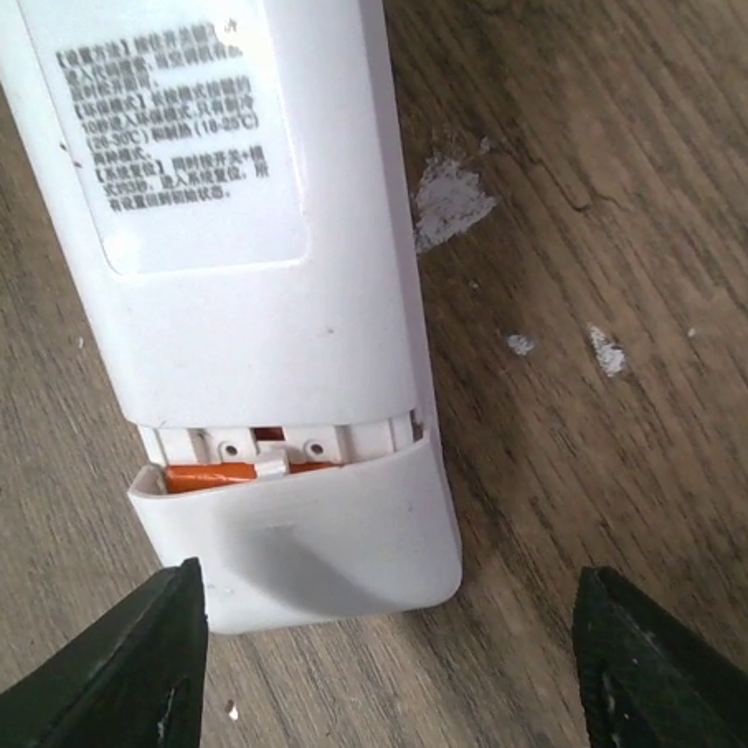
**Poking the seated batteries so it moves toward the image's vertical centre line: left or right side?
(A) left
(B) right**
A

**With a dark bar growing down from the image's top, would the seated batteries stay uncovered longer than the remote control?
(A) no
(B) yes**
B

